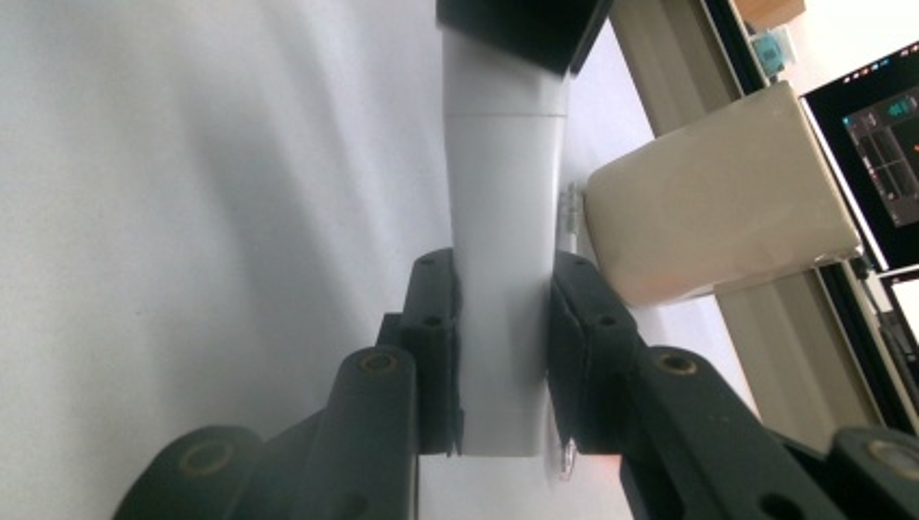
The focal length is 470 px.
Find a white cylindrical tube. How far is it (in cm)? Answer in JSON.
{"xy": [506, 96], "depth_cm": 7.7}
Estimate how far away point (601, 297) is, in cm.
8.4
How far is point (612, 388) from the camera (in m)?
0.075
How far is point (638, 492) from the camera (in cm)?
6.8
